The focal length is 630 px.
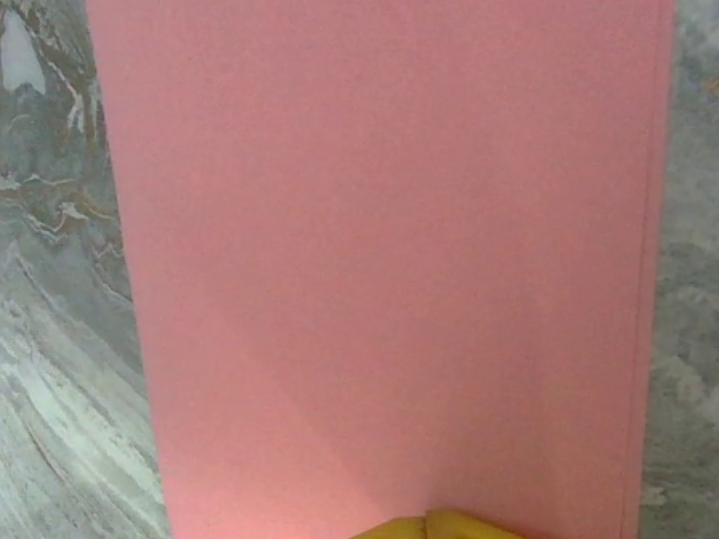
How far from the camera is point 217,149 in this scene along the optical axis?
109mm

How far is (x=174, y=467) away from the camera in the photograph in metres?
0.141

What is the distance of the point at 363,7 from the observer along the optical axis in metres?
0.084

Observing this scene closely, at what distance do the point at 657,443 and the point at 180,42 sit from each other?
0.317 ft

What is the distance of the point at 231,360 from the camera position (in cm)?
11.8

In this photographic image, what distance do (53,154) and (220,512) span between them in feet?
0.293

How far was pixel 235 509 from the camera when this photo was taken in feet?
0.417

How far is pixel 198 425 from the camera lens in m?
0.131

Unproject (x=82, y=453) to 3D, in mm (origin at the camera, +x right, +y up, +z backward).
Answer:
(-75, -50, -175)

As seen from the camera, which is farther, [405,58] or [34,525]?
[34,525]

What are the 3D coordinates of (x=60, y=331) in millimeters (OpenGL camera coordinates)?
(-77, -16, -168)

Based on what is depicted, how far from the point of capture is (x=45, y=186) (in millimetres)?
157

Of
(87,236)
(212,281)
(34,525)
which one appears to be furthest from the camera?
(34,525)

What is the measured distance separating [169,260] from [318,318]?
41 millimetres

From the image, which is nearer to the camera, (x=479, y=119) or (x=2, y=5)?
(x=479, y=119)

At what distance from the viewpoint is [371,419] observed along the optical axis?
96 millimetres

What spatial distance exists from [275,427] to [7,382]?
0.130m

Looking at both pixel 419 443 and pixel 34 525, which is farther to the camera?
pixel 34 525

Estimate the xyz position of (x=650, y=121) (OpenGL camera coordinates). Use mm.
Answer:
(30, 15, -62)

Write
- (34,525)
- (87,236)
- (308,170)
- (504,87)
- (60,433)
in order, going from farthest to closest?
(34,525) > (60,433) > (87,236) > (308,170) > (504,87)

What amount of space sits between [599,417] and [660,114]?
34mm

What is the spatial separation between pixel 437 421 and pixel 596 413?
0.078 feet

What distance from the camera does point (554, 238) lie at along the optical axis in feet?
0.233
